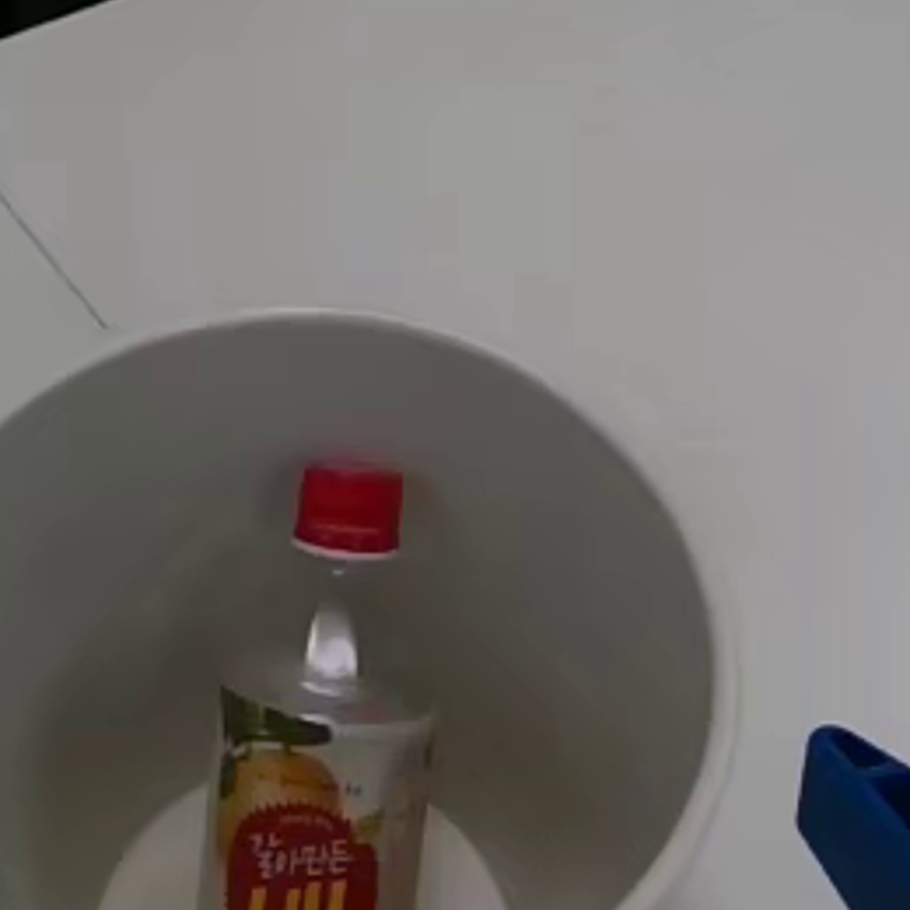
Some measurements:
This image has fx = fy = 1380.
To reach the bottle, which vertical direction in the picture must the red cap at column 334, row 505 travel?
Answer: down
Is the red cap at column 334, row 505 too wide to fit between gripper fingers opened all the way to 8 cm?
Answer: nope
